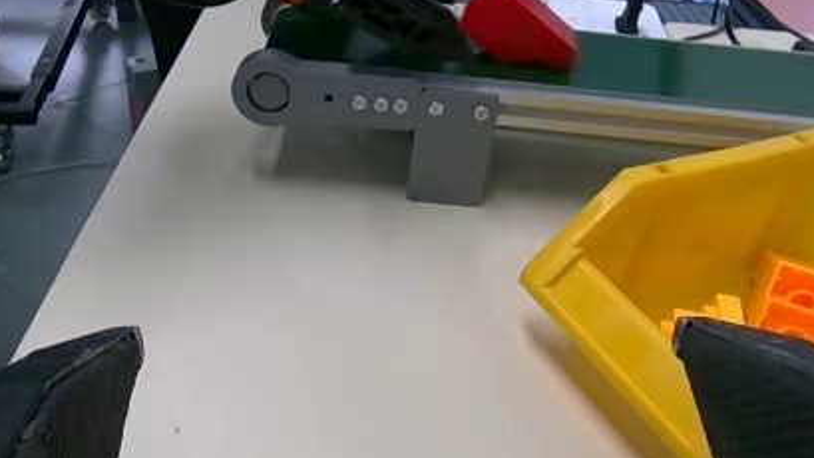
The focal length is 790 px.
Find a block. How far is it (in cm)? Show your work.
Position in the image: (508, 18)
Endpoints: (497, 60), (546, 4)
Size in the image = sqrt((546 - 497)^2 + (60 - 4)^2) = 74 px
Physical size ≈ 3.6 cm
Distance = focal length * physical size / size in the image = 790 * 3.6 / 74 = 38.4 cm
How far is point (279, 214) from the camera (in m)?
0.41
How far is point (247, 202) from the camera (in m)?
0.42
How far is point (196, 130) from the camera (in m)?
0.48
